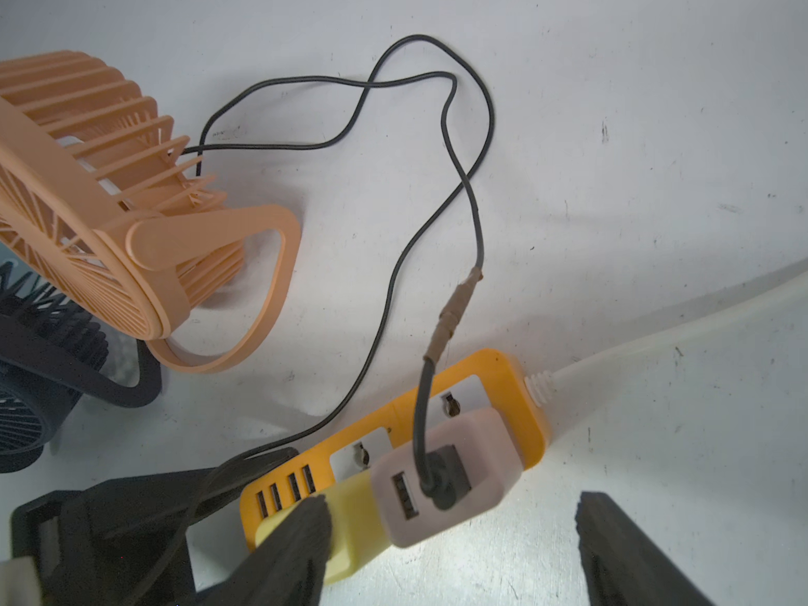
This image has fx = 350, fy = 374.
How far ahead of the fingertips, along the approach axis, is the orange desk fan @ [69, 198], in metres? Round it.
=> Roughly 0.08 m.
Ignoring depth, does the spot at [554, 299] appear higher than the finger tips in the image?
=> Yes.
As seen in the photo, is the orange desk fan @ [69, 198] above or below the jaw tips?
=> Above.
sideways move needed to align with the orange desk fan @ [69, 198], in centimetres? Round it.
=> Left 14 cm.
